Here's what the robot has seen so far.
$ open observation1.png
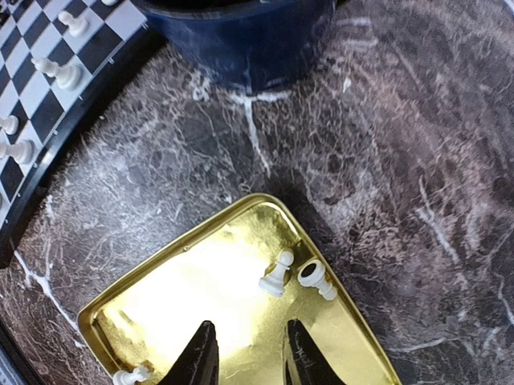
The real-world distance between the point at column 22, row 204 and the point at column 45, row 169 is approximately 4.0 cm.
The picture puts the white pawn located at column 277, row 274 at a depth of 14.2 cm.
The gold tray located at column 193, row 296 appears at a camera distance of 15.6 cm.
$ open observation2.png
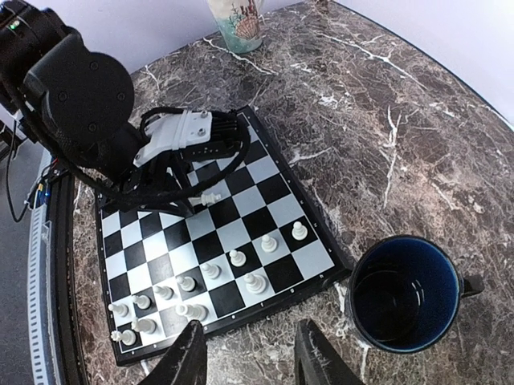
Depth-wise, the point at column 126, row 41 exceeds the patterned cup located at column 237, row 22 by 12.8 cm.
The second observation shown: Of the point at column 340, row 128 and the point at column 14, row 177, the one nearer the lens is the point at column 340, row 128.
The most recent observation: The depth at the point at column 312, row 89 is 41.4 cm.
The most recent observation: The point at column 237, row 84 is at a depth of 46.6 cm.
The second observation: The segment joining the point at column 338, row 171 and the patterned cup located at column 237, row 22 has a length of 35.0 cm.
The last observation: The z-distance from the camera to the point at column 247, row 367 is 23.7 cm.
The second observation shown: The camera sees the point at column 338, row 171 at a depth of 32.7 cm.
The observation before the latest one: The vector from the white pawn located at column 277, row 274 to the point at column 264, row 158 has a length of 6.4 cm.
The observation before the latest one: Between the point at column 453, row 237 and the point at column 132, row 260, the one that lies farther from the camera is the point at column 132, row 260.
